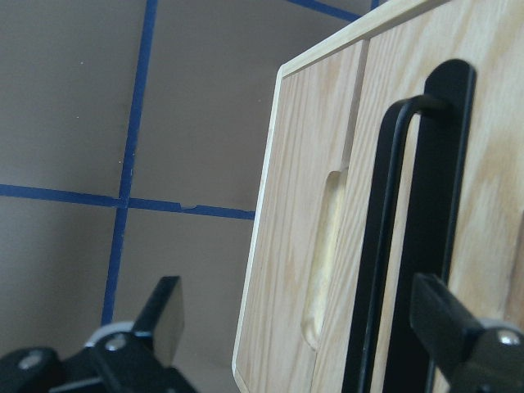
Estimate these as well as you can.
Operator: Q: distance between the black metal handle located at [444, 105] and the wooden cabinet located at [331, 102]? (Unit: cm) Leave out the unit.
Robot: 11.7
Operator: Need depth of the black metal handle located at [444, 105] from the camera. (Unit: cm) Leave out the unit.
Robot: 17.6
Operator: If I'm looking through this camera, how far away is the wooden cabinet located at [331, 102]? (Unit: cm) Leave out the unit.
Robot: 28.5
